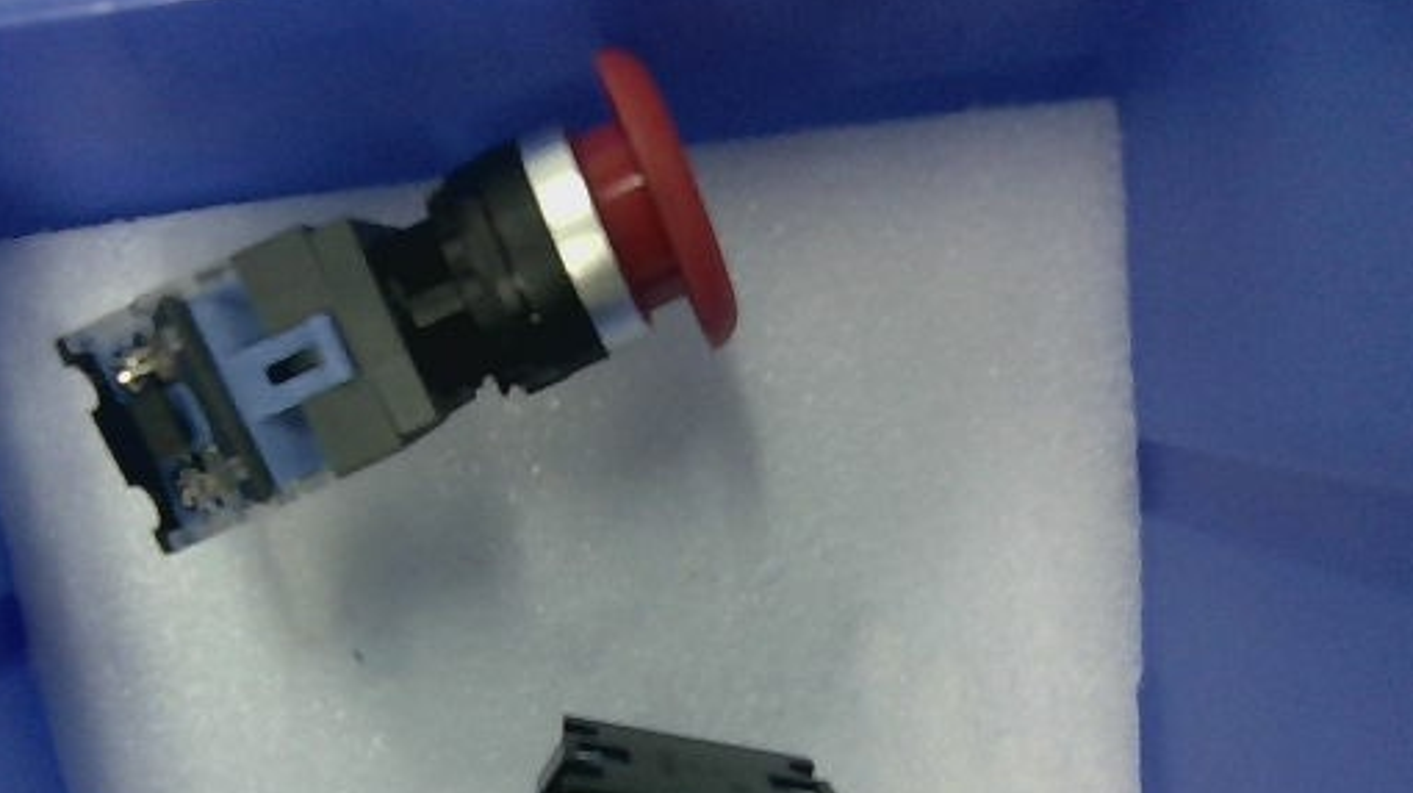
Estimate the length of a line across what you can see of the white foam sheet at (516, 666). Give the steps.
True size ≈ 16.9 cm
Edges: (45, 689), (1138, 636)
Apparent size = √((1138 − 45)² + (689 − 636)²) = 1094 px
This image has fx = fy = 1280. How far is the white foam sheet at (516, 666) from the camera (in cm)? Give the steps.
Distance from the camera = focal length × true size ÷ apparent size = 1280 × 16.9 ÷ 1094 = 19.8 cm
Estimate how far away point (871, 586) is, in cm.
19.8
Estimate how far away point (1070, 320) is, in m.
0.192
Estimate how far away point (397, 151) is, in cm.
17.9
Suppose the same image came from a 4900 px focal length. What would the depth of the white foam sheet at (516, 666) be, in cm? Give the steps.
Distance from the camera = focal length × true size ÷ apparent size = 4900 × 16.9 ÷ 1094 = 75.7 cm
